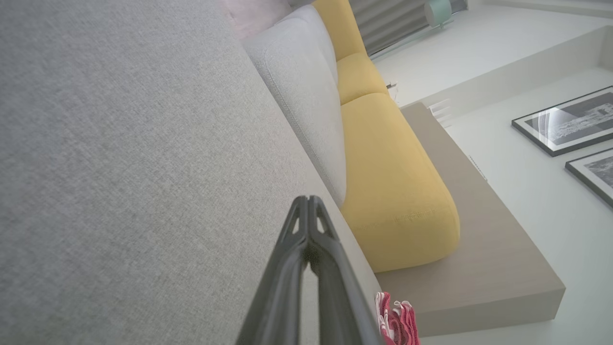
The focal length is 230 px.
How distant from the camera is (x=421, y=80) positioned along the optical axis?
2055 mm

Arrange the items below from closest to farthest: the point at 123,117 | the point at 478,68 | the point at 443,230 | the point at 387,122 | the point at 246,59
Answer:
the point at 123,117, the point at 246,59, the point at 443,230, the point at 387,122, the point at 478,68

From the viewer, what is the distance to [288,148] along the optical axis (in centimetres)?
37.3

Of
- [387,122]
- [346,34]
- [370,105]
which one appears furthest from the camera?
[346,34]

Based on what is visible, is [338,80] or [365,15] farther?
[365,15]

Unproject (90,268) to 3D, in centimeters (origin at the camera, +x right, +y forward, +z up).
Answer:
(-10.9, 11.3, -4.3)

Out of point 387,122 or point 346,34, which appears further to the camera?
point 346,34

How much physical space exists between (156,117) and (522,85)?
2413 mm

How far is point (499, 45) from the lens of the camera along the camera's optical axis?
1.867m

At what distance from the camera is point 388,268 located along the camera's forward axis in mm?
923

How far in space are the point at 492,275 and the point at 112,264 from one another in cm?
103.2

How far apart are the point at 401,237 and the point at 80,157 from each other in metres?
0.828

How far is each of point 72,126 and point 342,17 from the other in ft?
9.541

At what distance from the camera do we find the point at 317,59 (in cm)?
104.9

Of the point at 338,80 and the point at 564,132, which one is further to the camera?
the point at 338,80

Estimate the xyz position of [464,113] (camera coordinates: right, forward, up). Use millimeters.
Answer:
(1271, 1857, 559)

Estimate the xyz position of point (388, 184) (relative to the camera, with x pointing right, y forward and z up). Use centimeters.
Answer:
(30.3, 87.3, -0.5)

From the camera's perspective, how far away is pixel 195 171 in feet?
0.611

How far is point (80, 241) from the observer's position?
11.2cm

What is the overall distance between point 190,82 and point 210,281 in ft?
0.575

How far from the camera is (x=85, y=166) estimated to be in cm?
12.2

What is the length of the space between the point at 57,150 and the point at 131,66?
0.085 metres

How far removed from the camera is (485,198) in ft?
3.296
